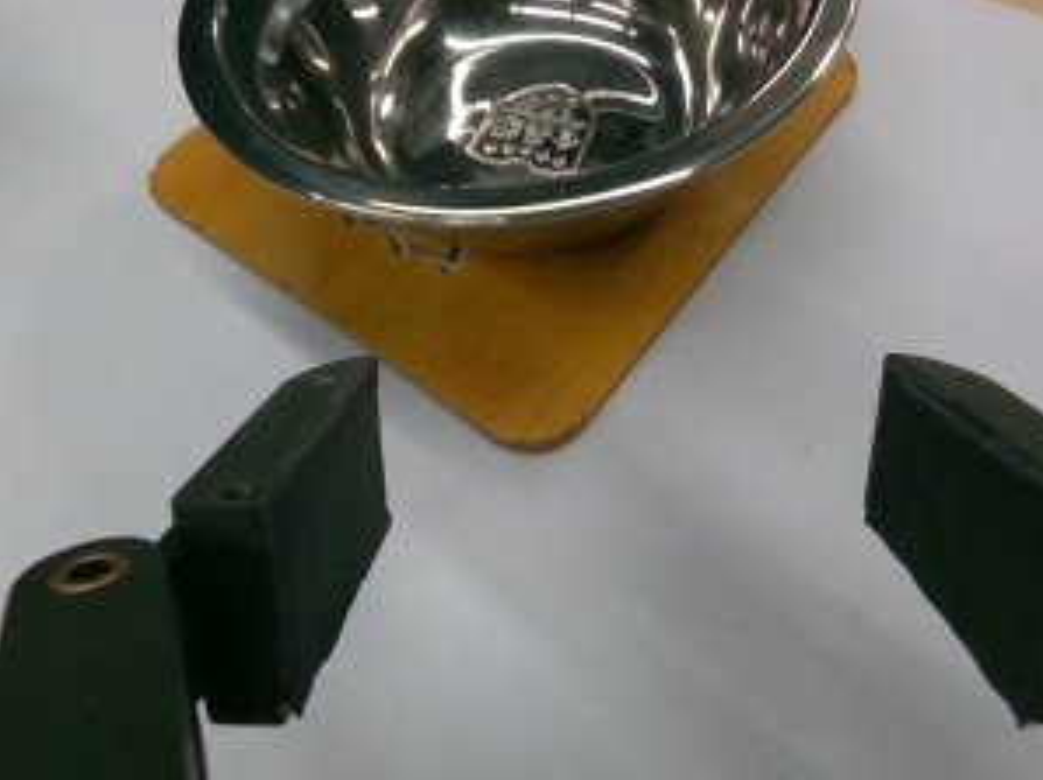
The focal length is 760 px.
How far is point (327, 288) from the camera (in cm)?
17.7
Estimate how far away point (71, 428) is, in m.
0.168
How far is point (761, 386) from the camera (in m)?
0.159
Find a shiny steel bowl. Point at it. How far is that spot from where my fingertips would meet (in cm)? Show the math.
Where the fingertips would meet: pixel (625, 404), depth ≈ 11.2 cm
Shiny steel bowl: pixel (481, 89), depth ≈ 20.3 cm
Ahead = object depth - fingertip depth = 20.3 - 11.2 = 9.1 cm
Right of the fingertips ≈ -3.1 cm
Down from the fingertips ≈ -7.9 cm
Distance = √(ahead² + right² + down²) = √(9.1² + (-3.1)² + (-7.9)²) = 12.4 cm
